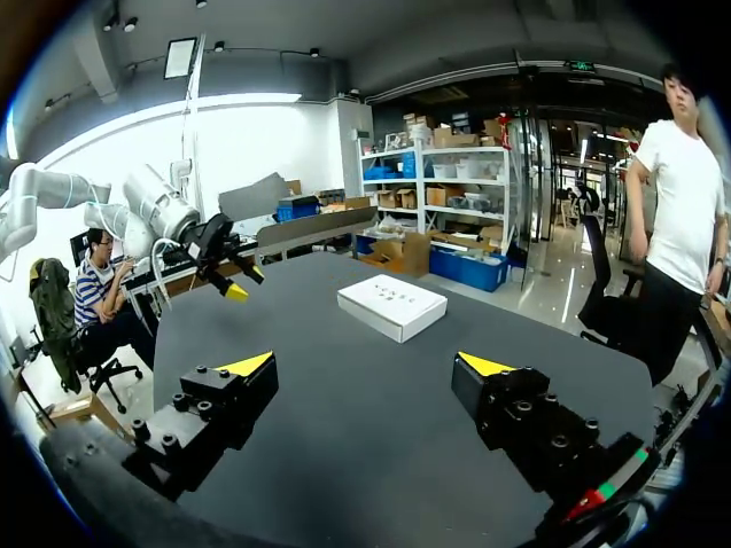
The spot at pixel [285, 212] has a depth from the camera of 7.8 feet.
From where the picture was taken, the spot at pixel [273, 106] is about 9.3 feet away.
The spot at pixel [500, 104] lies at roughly 9.3 feet from the camera.
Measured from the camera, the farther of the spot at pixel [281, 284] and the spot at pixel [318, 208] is the spot at pixel [318, 208].
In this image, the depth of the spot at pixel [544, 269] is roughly 8.0 feet.
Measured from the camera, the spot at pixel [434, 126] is 9.7 feet away.
